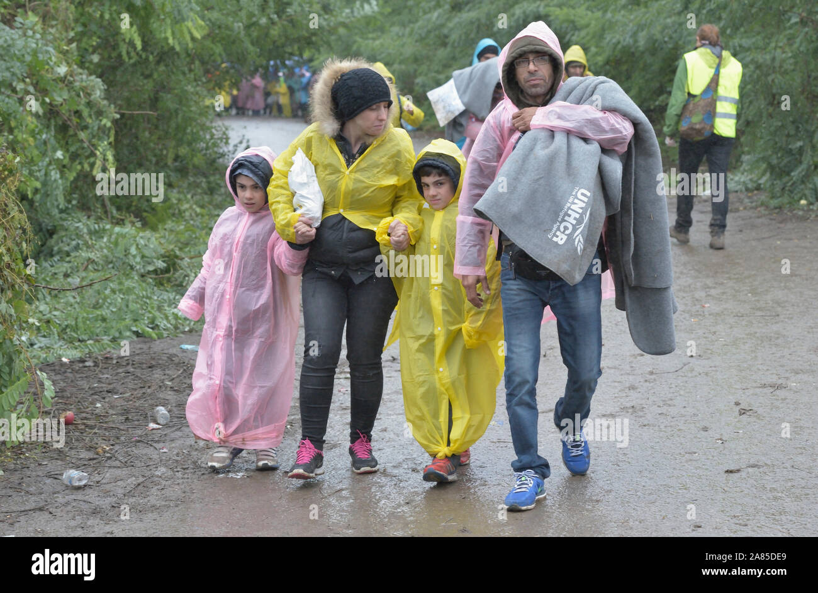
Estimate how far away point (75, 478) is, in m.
4.875
